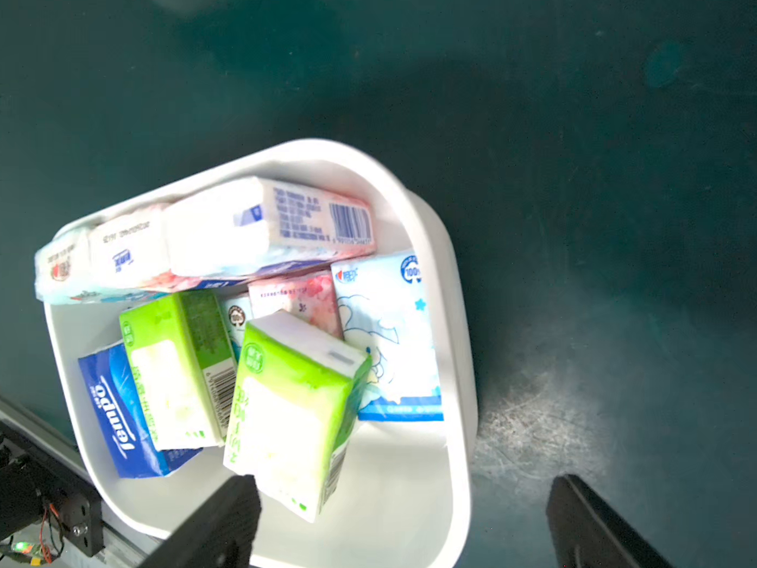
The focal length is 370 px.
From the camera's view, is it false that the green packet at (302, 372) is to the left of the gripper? no
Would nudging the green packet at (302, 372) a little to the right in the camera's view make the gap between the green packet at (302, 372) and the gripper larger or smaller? smaller
